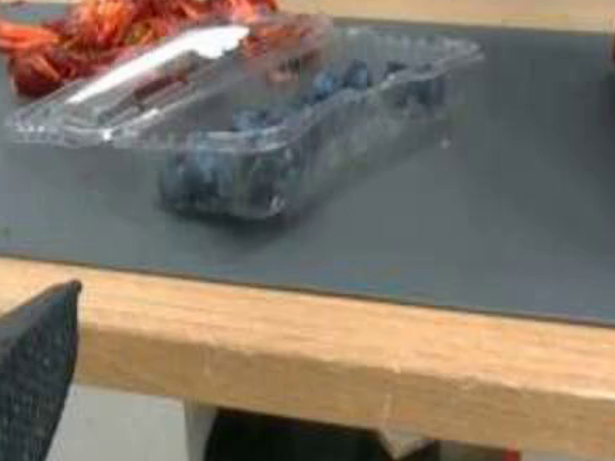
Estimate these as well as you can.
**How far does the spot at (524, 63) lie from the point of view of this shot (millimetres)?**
roughly 528 millimetres

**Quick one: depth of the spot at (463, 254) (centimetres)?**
roughly 30.0 centimetres

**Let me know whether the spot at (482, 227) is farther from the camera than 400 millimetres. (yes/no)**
no

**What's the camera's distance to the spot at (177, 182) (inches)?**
roughly 12.6 inches

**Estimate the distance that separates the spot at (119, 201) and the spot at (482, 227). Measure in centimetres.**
roughly 17.5 centimetres

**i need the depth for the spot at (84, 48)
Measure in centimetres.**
roughly 49.1 centimetres

